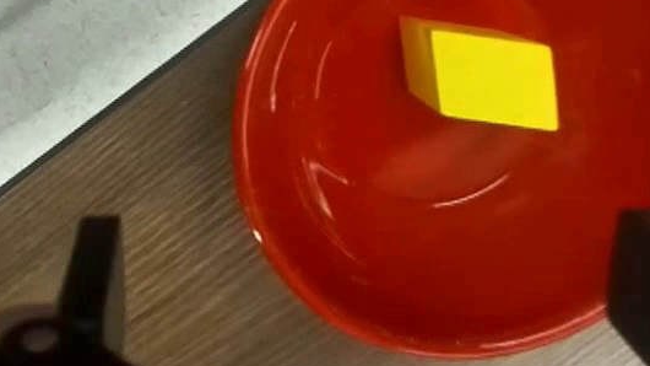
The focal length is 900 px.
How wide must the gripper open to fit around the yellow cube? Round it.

0.03 m.

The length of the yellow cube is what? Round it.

0.05 m.

